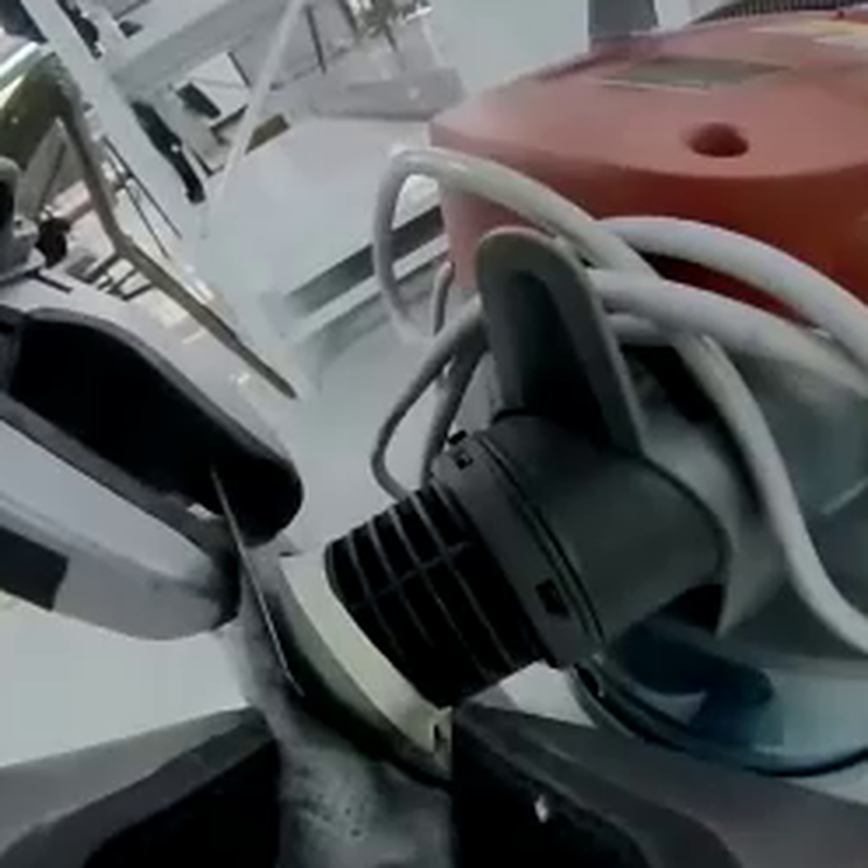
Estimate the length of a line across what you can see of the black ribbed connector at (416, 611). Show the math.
Physical span ~ 3.0 cm
Opposite edges: (371, 639), (494, 565)
Apparent span = sqrt((494 - 371)**2 + (639 - 565)**2) = 144 px
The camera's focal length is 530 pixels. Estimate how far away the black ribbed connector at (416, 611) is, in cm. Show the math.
Depth = focal length * physical span / apparent span = 530 * 3.0 / 144 = 11.0 cm
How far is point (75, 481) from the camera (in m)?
0.097
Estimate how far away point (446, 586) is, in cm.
10.4
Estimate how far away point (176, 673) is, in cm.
61.7
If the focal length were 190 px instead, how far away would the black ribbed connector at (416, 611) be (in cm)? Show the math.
Depth = focal length * physical span / apparent span = 190 * 3.0 / 144 = 4.0 cm
